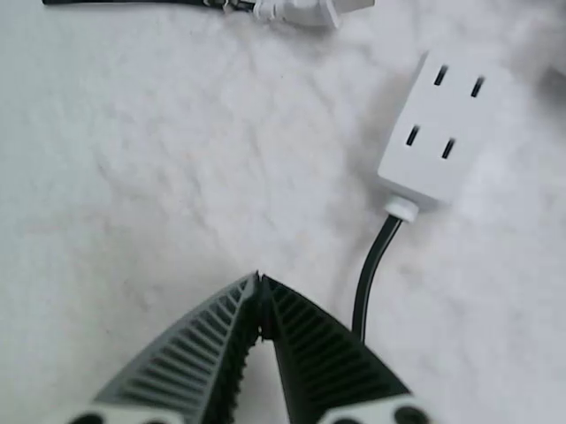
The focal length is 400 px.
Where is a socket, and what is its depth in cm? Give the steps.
Position in the image: (438, 124)
Opposite edges: (415, 201), (474, 58)
Span in pixels = √((474 − 415)² + (201 − 58)²) = 155 px
Physical span ≈ 4.6 cm
Depth = focal length × physical span / span in pixels = 400 × 4.6 / 155 = 11.9 cm
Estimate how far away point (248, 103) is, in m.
0.158
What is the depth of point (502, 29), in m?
0.134
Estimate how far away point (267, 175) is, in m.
0.153
